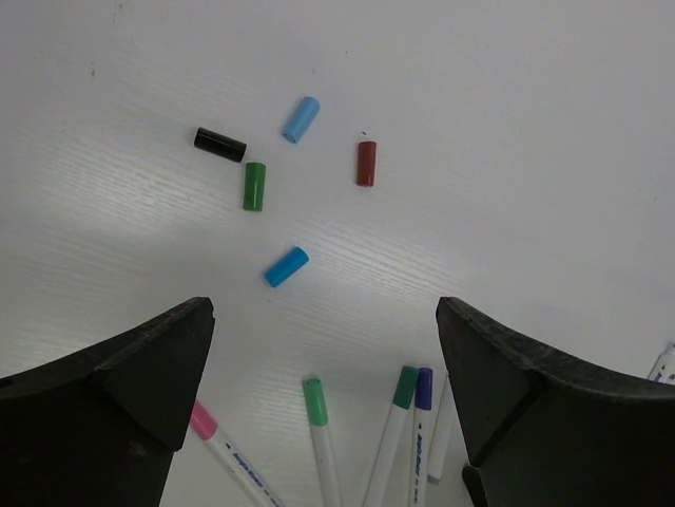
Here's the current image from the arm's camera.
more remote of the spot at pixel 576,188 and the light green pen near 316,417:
The spot at pixel 576,188
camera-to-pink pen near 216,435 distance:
26.5cm
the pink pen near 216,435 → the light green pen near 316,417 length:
6.7cm
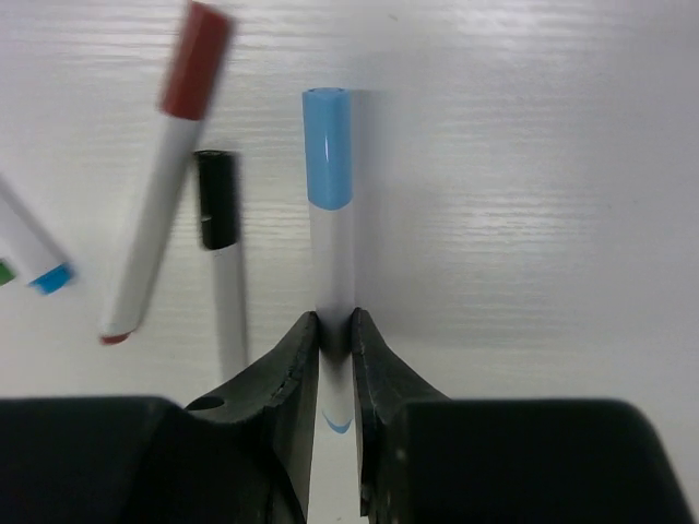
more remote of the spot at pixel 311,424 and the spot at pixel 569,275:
The spot at pixel 569,275
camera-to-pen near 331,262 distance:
12.9cm
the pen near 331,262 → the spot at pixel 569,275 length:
8.4cm
